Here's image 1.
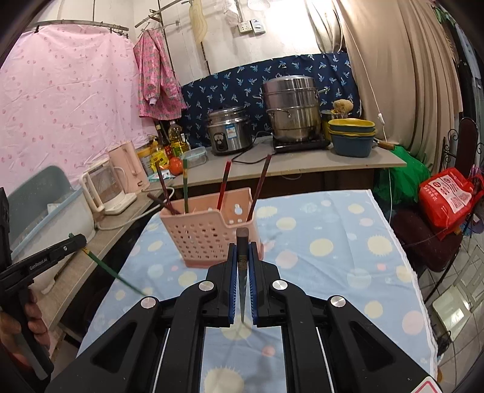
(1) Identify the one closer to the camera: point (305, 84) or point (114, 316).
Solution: Point (114, 316), by the look of it.
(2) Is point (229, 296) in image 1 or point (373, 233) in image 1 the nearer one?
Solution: Point (229, 296) in image 1 is nearer the lens.
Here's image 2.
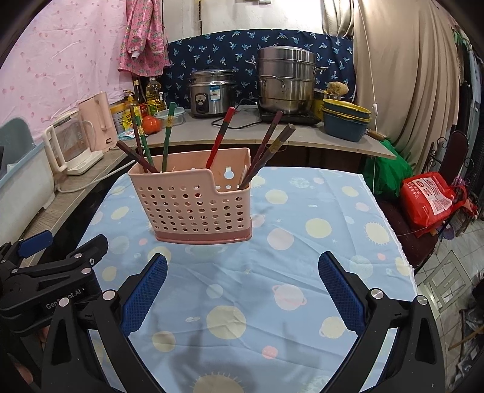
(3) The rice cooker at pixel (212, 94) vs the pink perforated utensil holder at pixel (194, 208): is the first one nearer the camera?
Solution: No
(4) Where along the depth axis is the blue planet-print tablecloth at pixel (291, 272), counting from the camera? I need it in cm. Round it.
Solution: I'd say 27 centimetres.
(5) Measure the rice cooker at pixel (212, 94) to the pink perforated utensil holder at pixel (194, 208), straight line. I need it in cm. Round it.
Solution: Straight line: 75 centimetres.
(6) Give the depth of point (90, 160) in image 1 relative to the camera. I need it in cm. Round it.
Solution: Close to 70 centimetres.
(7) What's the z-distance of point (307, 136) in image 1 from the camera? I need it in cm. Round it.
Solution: Depth: 83 centimetres.
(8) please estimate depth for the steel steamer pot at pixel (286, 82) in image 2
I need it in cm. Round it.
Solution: That's 65 centimetres.
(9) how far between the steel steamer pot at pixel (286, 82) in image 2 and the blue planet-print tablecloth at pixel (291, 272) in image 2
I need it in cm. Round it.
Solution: About 73 centimetres apart.
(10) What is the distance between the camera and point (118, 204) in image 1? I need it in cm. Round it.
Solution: It's 64 centimetres away.
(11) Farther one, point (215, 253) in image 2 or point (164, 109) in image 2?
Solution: I think point (164, 109) in image 2.
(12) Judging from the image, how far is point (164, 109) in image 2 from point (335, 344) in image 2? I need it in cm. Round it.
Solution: Roughly 120 centimetres.
